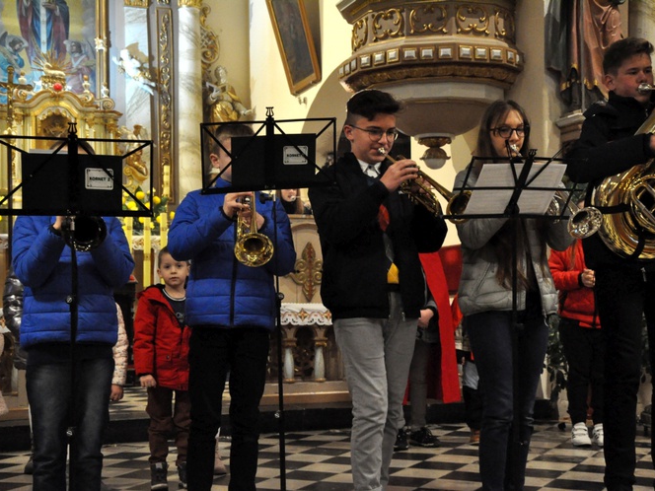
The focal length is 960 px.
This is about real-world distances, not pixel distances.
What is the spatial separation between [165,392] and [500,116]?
2.44 metres

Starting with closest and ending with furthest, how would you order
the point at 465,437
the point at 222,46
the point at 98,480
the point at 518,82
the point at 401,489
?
the point at 98,480 → the point at 401,489 → the point at 465,437 → the point at 518,82 → the point at 222,46

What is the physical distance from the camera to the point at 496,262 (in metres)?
4.07

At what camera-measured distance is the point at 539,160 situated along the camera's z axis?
373 centimetres

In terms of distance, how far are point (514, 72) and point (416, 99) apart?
0.88 meters

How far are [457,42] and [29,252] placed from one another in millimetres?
4618

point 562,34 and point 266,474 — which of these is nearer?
point 266,474

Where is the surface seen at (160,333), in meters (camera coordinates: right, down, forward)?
(-0.92, 0.48, 5.27)

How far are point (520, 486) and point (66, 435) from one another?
6.16 feet

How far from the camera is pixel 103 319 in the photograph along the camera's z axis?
3.94 m

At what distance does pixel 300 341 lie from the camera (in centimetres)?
767

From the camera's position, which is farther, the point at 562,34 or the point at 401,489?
the point at 562,34

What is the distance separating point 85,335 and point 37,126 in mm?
10417

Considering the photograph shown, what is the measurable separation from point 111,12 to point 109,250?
11503mm

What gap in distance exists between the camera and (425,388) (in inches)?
261

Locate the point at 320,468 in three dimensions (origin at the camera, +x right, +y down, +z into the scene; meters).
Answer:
(-0.04, 1.31, 5.61)

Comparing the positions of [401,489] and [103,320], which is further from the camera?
[401,489]

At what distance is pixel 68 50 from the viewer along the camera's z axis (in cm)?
1431

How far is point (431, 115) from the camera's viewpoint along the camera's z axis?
8.00 meters

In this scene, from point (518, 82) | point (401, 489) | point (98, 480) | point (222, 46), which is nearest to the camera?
point (98, 480)

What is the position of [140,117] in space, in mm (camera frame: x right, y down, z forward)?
(-2792, -1908, 14336)

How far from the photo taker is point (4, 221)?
12.6m

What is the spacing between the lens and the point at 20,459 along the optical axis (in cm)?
619
